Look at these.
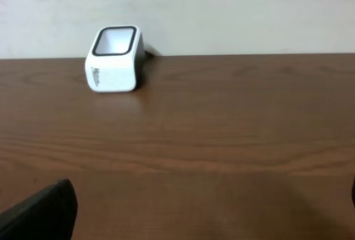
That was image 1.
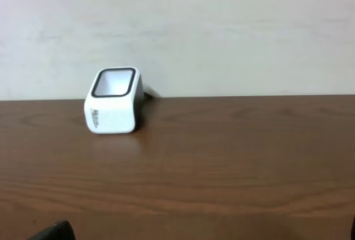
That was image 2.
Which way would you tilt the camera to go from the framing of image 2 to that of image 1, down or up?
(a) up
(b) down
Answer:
(b) down
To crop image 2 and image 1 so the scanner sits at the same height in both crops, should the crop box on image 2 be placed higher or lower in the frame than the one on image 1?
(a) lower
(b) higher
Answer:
(a) lower
